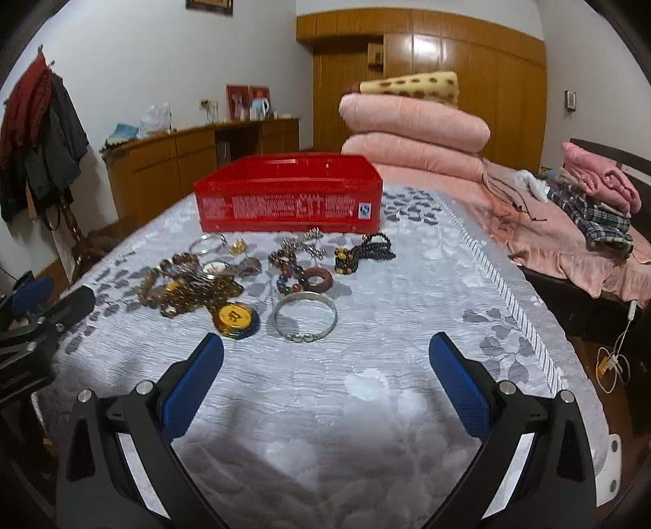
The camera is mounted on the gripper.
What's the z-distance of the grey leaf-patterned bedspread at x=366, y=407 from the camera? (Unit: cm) From where the picture was taken, the grey leaf-patterned bedspread at x=366, y=407 is about 12 centimetres away.
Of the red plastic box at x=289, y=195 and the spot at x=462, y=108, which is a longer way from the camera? Comparing the spot at x=462, y=108 and the red plastic box at x=289, y=195, the more distant object is the spot at x=462, y=108.
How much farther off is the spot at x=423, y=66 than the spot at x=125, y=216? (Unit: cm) The range offset of the spot at x=423, y=66 beyond the spot at x=125, y=216 is 90 centimetres.
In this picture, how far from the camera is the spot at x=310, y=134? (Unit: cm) The depth at the spot at x=310, y=134 is 375 centimetres.
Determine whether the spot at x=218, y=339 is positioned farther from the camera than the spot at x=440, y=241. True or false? false
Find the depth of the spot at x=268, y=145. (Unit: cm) Along the camera's viewing axis, the spot at x=268, y=145 is 226 centimetres out.
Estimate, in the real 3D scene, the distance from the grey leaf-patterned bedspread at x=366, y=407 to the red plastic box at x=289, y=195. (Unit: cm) The distance from the grey leaf-patterned bedspread at x=366, y=407 to the red plastic box at x=289, y=195 is 24 centimetres.
